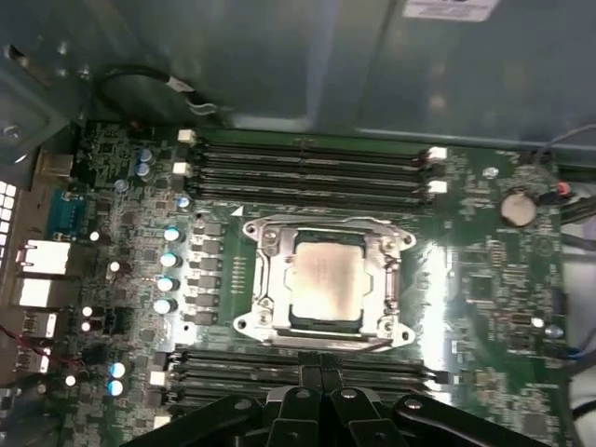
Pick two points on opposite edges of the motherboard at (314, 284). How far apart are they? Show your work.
True size ~ 29.0 cm
Edge pixels: (81, 284), (560, 284)
Size in the image = 560 - 81 = 479 px
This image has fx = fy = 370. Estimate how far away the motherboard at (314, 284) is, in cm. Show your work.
Depth = focal length * true size / size in the image = 370 * 29.0 / 479 = 22.4 cm
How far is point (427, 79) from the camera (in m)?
0.17
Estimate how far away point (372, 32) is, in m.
0.15
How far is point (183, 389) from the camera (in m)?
0.20
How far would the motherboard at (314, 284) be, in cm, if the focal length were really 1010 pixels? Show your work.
Depth = focal length * true size / size in the image = 1010 * 29.0 / 479 = 61.1 cm
